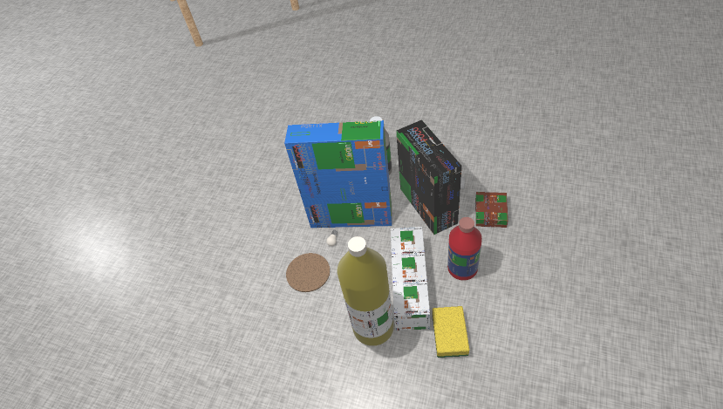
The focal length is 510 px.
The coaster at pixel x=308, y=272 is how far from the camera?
118.1 centimetres.
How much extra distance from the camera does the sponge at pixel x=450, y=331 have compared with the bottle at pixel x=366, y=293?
14.5 centimetres.
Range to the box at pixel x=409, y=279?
106.7 centimetres.
